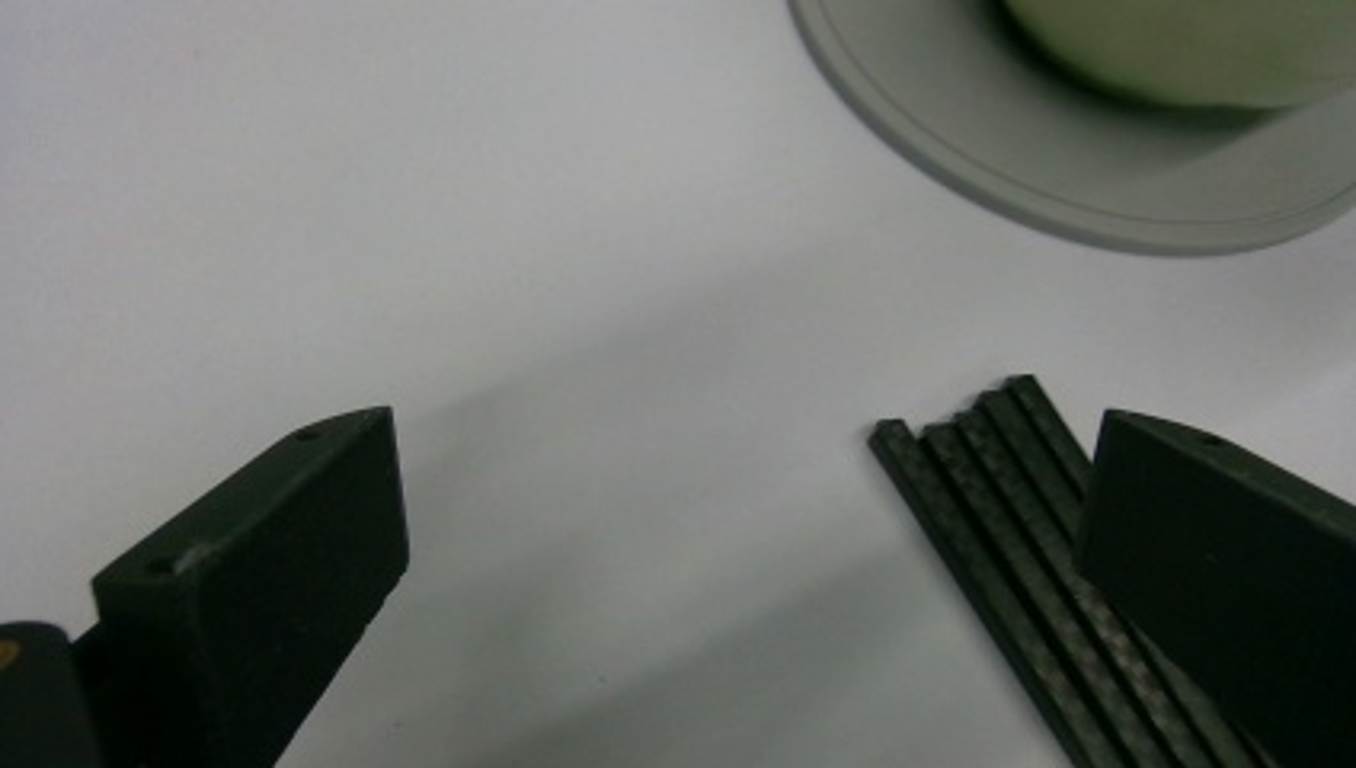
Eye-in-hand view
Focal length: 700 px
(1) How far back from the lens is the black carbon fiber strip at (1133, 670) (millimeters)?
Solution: 113 mm
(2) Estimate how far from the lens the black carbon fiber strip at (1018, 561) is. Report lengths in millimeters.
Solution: 118 mm
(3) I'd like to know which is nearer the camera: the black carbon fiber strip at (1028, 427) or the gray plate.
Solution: The black carbon fiber strip
